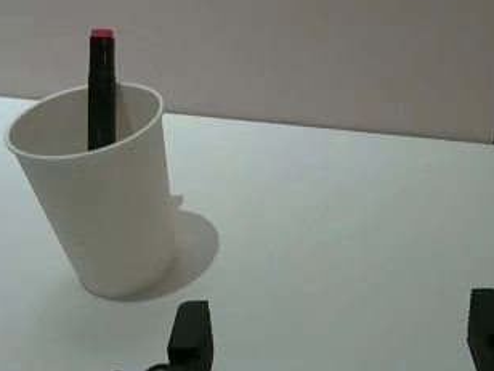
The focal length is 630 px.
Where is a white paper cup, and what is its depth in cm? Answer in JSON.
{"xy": [106, 201], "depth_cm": 35.1}
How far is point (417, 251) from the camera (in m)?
0.426
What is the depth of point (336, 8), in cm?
50.9
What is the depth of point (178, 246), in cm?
44.1
